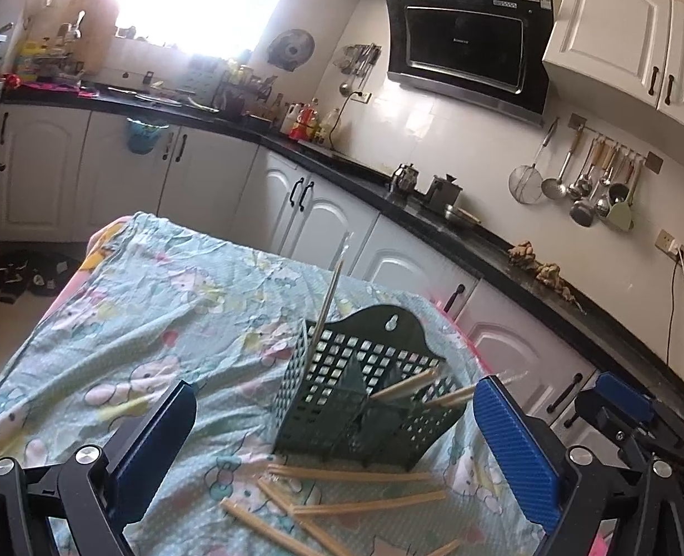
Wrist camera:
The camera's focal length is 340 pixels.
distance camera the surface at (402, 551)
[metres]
0.246
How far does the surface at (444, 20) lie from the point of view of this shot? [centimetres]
117.8
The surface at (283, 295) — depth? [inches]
23.2
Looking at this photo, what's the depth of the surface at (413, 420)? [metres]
0.313
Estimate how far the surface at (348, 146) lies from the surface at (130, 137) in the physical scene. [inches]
47.5
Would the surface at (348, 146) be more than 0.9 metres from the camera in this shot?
yes
